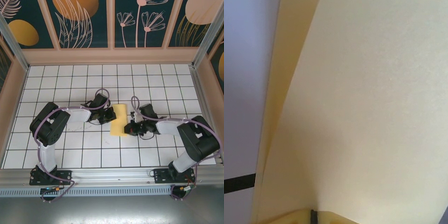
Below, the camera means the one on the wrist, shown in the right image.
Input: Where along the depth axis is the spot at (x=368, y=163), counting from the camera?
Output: 3.9 inches.
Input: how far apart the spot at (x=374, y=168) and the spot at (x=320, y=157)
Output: 0.9 inches.
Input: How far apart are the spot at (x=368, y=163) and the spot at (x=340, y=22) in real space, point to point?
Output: 1.9 inches.
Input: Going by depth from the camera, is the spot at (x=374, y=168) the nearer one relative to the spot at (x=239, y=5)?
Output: No.
